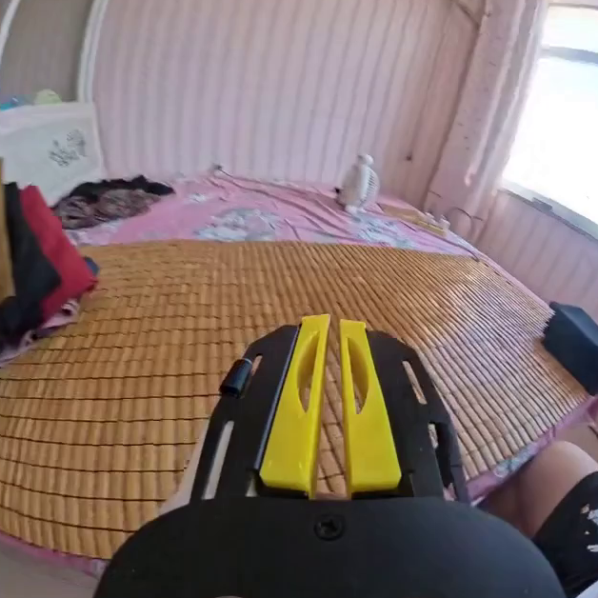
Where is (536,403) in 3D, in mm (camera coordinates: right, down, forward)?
(525, 229, 414)

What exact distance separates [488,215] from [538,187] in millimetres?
460

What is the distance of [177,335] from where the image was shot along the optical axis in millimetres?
495

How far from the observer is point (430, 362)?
503 mm

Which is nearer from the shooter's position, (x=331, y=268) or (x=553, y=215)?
(x=331, y=268)

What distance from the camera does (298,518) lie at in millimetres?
46

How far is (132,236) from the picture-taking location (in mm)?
855

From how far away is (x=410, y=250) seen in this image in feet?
3.38

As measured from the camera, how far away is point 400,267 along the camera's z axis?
887mm

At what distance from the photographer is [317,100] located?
1.64 meters

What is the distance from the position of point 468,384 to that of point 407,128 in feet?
7.07

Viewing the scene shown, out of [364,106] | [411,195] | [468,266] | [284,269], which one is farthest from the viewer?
[411,195]

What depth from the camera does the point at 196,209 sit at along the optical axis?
44.47 inches

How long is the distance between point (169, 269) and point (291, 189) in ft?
3.69

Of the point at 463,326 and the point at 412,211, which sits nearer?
the point at 463,326

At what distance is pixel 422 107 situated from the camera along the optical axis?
1.74 m

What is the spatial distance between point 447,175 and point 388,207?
0.81 metres

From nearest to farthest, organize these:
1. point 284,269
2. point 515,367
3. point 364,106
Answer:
point 515,367 → point 284,269 → point 364,106

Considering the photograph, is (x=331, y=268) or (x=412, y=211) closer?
(x=331, y=268)

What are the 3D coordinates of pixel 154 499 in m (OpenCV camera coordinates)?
(-0.189, 0.238, 0.249)

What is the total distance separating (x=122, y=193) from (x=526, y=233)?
2315 millimetres

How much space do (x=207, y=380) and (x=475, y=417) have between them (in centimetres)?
48.3

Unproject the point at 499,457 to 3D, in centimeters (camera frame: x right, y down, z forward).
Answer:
(33.5, 27.0, 32.0)
